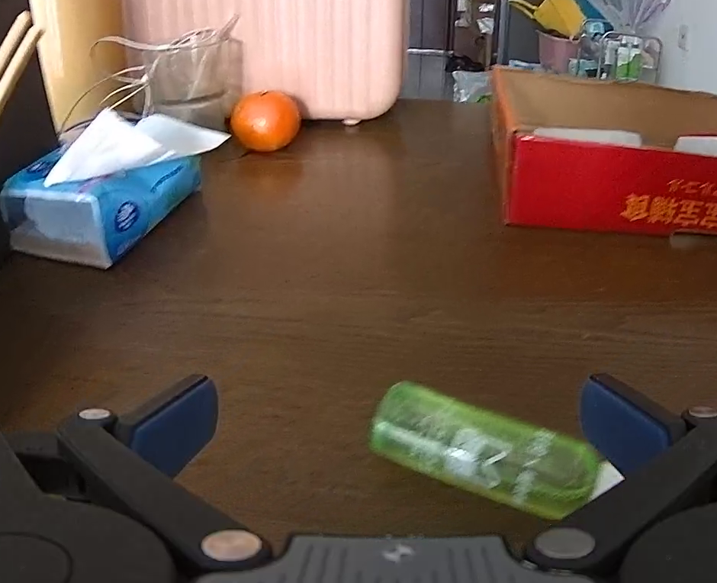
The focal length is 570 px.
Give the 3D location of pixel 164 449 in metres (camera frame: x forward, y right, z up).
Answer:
(0.113, -0.041, -0.034)

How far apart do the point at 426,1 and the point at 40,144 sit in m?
4.54

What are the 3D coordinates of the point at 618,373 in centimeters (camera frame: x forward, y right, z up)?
(26.9, 13.2, -4.4)

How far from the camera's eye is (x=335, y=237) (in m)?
0.39

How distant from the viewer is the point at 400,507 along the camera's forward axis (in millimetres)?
214

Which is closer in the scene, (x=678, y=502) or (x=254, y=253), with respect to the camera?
(x=678, y=502)

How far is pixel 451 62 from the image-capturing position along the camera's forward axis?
13.333 ft

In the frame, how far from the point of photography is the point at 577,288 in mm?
334

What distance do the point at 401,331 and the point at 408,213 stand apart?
137mm

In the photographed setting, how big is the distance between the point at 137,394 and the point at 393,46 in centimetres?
41.9

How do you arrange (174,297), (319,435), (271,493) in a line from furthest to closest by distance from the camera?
(174,297), (319,435), (271,493)

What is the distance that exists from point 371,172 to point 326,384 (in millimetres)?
256

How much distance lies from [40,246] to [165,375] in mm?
171

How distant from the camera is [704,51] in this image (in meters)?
1.45

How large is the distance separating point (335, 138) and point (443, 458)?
0.41 metres

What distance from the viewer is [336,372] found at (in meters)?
0.28

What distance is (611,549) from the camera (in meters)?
0.06

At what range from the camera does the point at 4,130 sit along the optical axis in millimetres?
360

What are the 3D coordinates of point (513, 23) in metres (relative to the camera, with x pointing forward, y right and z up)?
(2.764, 0.829, 1.444)

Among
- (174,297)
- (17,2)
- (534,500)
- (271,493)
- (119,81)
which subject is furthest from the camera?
(119,81)

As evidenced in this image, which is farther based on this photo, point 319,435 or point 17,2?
point 17,2

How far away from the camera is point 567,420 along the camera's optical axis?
246 mm

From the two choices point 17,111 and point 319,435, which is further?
point 17,111
